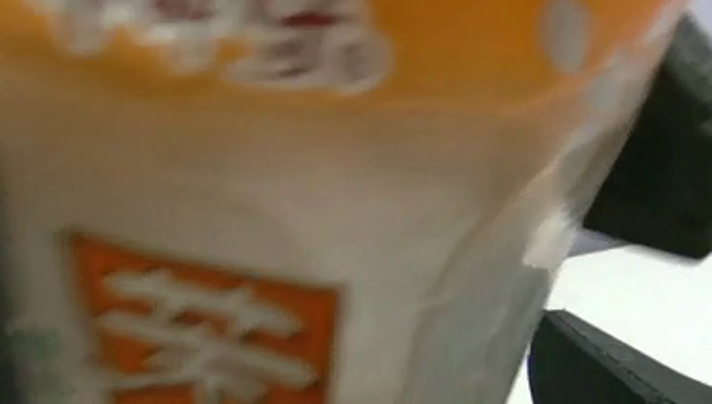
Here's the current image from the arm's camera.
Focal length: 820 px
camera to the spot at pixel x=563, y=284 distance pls ~75.8 cm
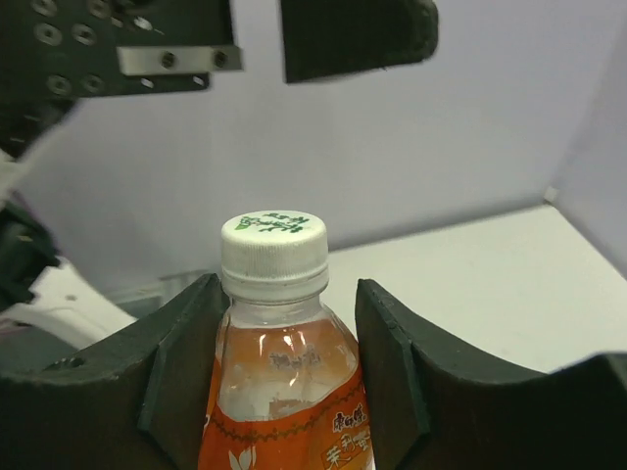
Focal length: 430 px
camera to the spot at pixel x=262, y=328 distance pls ~11.1 cm
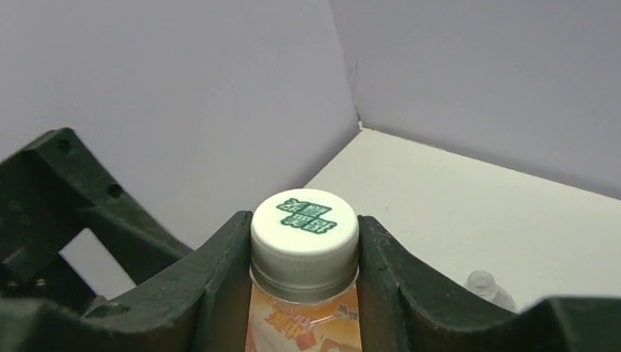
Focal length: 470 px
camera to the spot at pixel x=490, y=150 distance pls ~86.8 cm
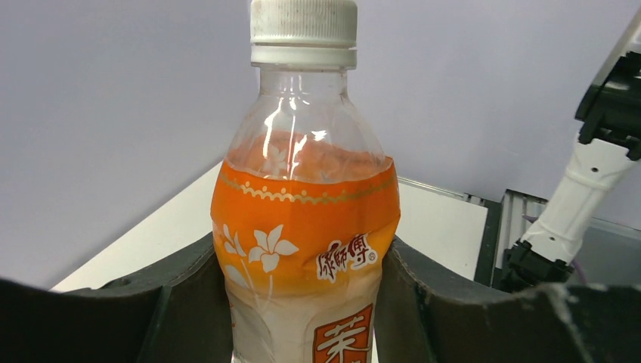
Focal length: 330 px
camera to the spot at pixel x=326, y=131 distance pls ~8.6 cm
